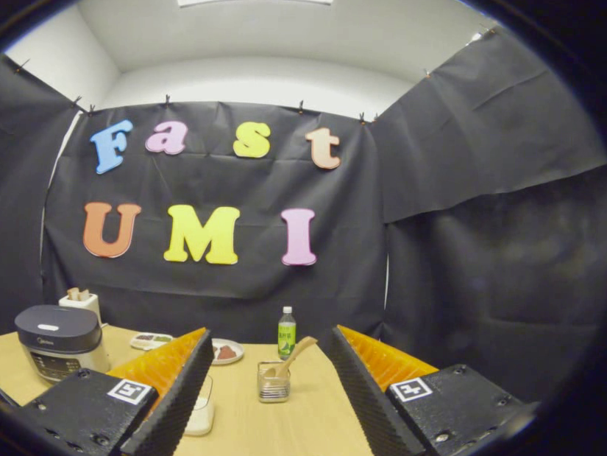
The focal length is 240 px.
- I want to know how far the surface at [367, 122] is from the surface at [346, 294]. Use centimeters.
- 123.8 centimeters
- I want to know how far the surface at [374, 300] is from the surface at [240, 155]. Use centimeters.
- 108.6 centimeters
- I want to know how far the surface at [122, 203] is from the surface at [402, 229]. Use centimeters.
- 135.2 centimeters
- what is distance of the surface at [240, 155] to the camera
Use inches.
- 45.8 inches
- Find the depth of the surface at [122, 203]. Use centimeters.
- 86.3 centimeters
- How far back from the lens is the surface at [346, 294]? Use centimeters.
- 109.1 centimeters
